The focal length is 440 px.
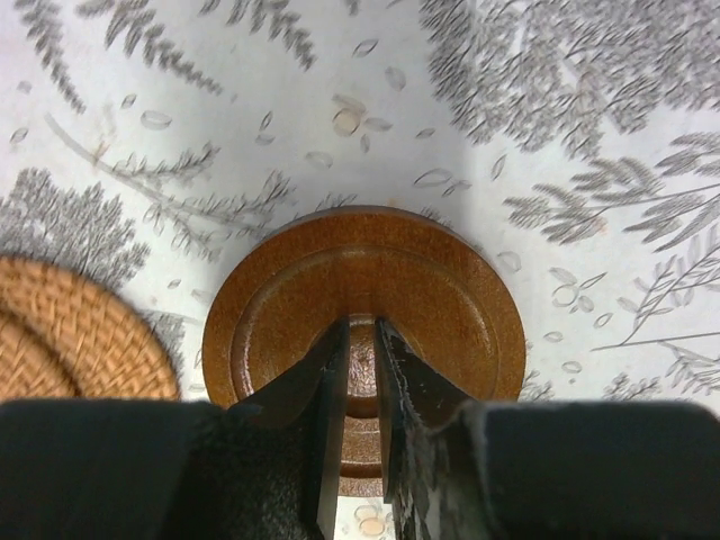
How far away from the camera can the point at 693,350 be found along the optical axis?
15.9cm

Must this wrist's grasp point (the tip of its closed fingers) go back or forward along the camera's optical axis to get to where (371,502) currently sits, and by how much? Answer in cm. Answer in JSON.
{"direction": "forward", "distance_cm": 3.3}

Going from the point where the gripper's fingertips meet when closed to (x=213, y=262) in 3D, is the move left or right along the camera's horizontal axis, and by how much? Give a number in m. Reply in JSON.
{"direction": "left", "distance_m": 0.050}

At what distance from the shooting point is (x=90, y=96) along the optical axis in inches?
5.18

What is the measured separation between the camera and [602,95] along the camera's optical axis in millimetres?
131

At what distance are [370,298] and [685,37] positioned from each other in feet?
0.397

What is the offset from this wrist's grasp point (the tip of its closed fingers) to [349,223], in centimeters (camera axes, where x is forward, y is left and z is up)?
(-1.0, 0.4, 3.5)

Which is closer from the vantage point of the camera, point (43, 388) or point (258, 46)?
point (258, 46)

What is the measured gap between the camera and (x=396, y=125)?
0.134m

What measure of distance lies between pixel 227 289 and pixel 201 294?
0.040 feet

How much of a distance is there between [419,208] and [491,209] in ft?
0.077

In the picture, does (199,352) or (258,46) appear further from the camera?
(199,352)

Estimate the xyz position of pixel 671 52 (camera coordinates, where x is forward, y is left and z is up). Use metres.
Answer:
(0.128, -0.090, 0.065)

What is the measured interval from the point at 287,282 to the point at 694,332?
146mm

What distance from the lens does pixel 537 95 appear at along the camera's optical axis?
13.1 cm

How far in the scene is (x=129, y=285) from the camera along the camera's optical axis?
0.495ft

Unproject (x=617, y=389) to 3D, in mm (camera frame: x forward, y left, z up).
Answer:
(165, -96, -43)

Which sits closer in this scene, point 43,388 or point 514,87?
point 514,87

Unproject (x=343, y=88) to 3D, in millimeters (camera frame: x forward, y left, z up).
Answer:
(131, 6, 56)

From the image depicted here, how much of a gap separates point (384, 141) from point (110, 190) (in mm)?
89

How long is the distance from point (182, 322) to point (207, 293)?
0.015 metres

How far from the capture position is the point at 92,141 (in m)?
0.136

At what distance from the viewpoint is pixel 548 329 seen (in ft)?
0.514

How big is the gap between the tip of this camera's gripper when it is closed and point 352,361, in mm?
13

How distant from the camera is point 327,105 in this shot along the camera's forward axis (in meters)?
0.133
